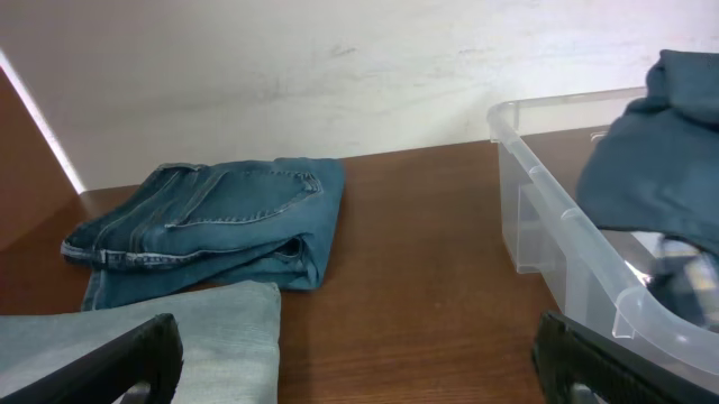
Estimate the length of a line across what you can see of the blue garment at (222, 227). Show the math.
Actual span ≈ 29.4 cm
Edge pixels: (63, 243), (336, 217)
Span in the image = √((336 − 63)² + (243 − 217)²) = 274 px
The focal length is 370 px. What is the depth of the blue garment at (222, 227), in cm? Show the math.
Depth = focal length × actual span ÷ span in the image = 370 × 29.4 ÷ 274 = 39.7 cm
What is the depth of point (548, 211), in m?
0.21
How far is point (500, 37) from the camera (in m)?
0.54
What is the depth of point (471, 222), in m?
0.42
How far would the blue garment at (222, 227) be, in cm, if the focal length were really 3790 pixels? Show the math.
Depth = focal length × actual span ÷ span in the image = 3790 × 29.4 ÷ 274 = 406.7 cm
